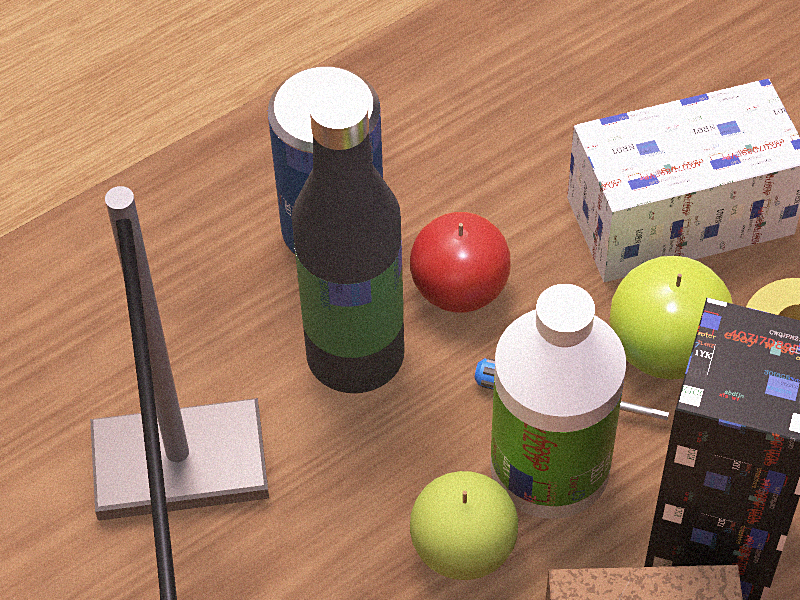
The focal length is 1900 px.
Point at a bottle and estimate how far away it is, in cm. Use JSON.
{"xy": [556, 405], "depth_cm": 99.5}
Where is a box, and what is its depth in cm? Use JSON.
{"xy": [686, 178], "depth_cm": 113.5}
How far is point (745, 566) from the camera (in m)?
1.014
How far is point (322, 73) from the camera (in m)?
1.124
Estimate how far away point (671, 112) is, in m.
1.164
